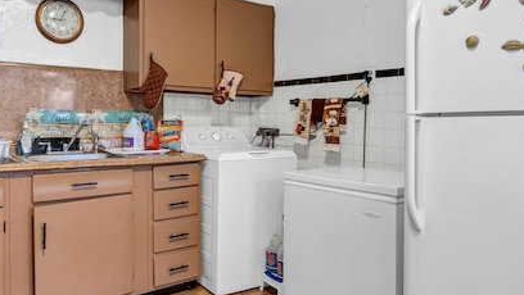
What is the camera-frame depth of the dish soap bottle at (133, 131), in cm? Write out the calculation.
Opposite edges: (134, 117), (134, 150)
Real size parallel to the image plane ~ 23.7 cm
Size in pixels = 150 - 117 = 33 px
Focal length ~ 400 px
Distance from the camera = focal length * real size / size in pixels = 400 * 23.7 / 33 = 287.3 cm
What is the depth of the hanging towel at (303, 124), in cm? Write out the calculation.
Opposite edges: (306, 99), (300, 143)
Real size parallel to the image plane ~ 34.6 cm
Size in pixels = sqrt((306 - 300)**2 + (143 - 99)**2) = 44 px
Distance from the camera = focal length * real size / size in pixels = 400 * 34.6 / 44 = 314.5 cm
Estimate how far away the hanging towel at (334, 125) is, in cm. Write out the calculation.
Opposite edges: (334, 98), (330, 151)
Real size parallel to the image plane ~ 38.5 cm
Size in pixels = sqrt((334 - 330)**2 + (151 - 98)**2) = 53 px
Distance from the camera = focal length * real size / size in pixels = 400 * 38.5 / 53 = 290.6 cm
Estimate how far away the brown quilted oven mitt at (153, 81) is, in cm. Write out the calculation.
Opposite edges: (159, 63), (146, 109)
Real size parallel to the image plane ~ 33.7 cm
Size in pixels = sqrt((159 - 146)**2 + (109 - 63)**2) = 48 px
Distance from the camera = focal length * real size / size in pixels = 400 * 33.7 / 48 = 280.8 cm
